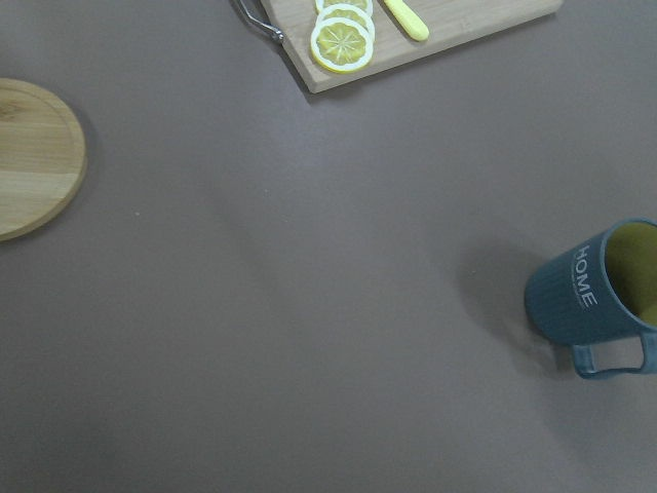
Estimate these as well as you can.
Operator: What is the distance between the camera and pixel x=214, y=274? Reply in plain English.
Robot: In this image, the depth of pixel x=214, y=274 is roughly 367 mm.
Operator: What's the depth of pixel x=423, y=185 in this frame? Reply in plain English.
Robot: The z-distance from the camera to pixel x=423, y=185 is 431 mm.
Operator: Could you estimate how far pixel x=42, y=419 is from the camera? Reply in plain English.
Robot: The distance from the camera to pixel x=42, y=419 comes out to 310 mm.
